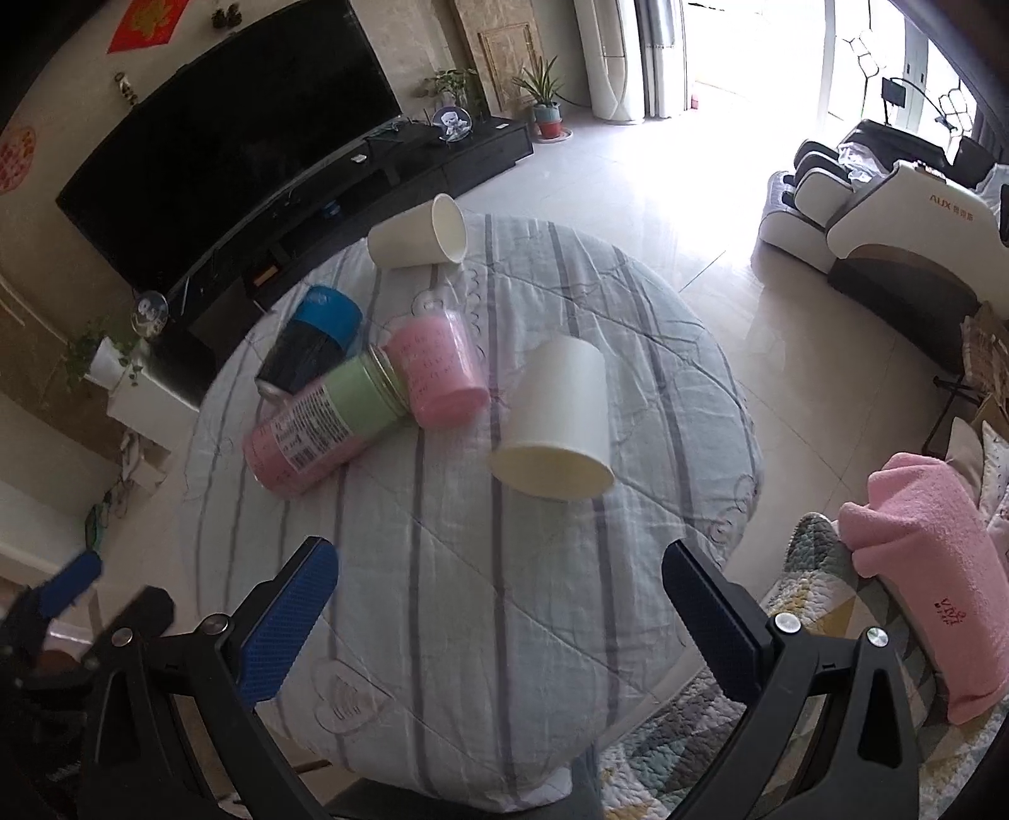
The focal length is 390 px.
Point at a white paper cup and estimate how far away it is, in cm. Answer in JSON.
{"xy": [555, 439], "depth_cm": 19.7}
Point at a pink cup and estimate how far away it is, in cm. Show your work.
Position in the image: (432, 348)
Edges: (418, 317), (458, 425)
Size in the image = √((458 - 418)² + (425 - 317)²) = 115 px
True size ≈ 8.5 cm
Distance from the camera = focal length × true size / size in the image = 390 × 8.5 / 115 = 28.8 cm
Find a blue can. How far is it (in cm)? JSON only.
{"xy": [313, 342], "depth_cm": 30.9}
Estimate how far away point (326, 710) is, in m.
0.218
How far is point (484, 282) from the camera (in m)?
0.354
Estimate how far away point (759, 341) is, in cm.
103.0
